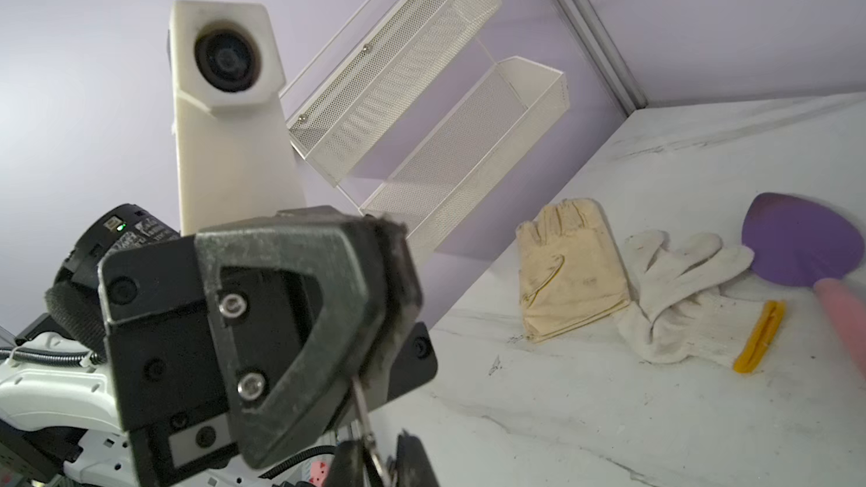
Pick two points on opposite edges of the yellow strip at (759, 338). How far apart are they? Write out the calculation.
Actual size ≈ 6.7 cm
Edges: (741, 373), (779, 302)
Apparent size = √((779 - 741)² + (373 - 302)²) = 81 px
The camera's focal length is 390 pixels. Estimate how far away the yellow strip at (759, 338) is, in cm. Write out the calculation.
Distance = focal length × actual size / apparent size = 390 × 6.7 / 81 = 32.3 cm
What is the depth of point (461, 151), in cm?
65.2
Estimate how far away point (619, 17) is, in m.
0.629
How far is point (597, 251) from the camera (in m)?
0.524
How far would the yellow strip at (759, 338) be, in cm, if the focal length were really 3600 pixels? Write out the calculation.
Distance = focal length × actual size / apparent size = 3600 × 6.7 / 81 = 297.8 cm
